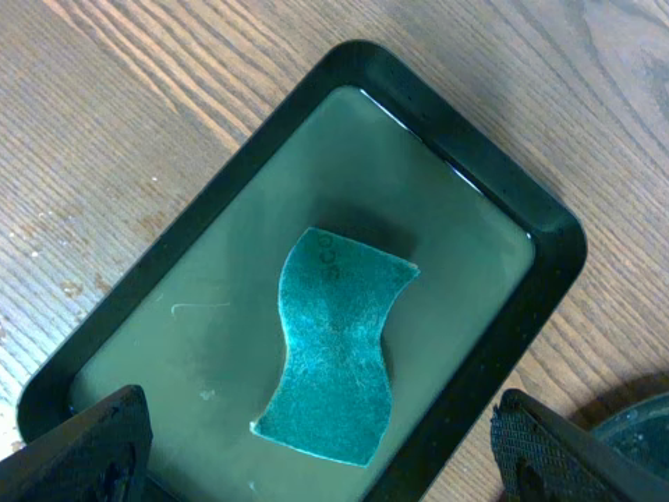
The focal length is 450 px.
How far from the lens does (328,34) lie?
0.29 m

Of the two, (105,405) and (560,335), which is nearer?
(105,405)

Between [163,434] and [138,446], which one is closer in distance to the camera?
[138,446]

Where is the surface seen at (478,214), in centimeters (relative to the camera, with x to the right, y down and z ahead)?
(9.2, -2.4, 29.4)

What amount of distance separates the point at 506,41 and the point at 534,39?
0.070ft

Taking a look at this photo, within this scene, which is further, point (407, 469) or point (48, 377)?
point (407, 469)

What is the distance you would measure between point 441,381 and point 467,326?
0.04m

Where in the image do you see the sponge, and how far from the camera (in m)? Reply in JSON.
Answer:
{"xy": [333, 347], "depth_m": 0.241}

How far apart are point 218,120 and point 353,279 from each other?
0.13 metres

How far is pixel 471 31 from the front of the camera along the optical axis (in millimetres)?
308

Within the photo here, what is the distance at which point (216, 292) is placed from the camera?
0.26 m

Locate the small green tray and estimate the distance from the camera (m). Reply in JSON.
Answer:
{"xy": [558, 229], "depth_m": 0.276}

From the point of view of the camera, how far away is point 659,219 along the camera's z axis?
0.32 meters

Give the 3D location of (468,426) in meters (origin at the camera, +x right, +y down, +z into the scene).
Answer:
(0.070, 0.091, 0.237)

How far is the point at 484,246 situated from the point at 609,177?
0.11 meters

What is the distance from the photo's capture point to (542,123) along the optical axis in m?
0.31

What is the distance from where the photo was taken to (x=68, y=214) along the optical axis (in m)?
0.25

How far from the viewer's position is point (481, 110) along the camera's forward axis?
0.996ft

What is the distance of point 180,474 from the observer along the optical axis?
0.25 meters
